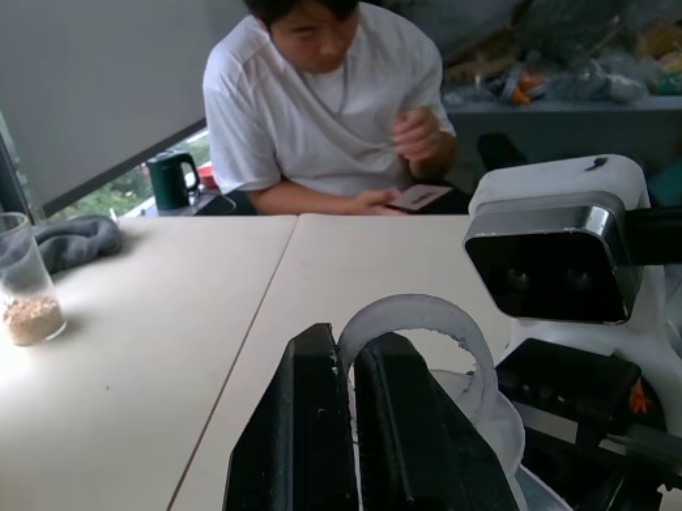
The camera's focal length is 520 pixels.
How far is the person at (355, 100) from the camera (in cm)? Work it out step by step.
Real size ≈ 46.4 cm
Edges: (204, 100), (442, 100)
Size in pixels = 442 - 204 = 238 px
Depth = focal length × real size / size in pixels = 520 × 46.4 / 238 = 101.4 cm
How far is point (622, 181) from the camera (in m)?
0.14
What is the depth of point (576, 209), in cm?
13.2
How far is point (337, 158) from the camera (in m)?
0.99
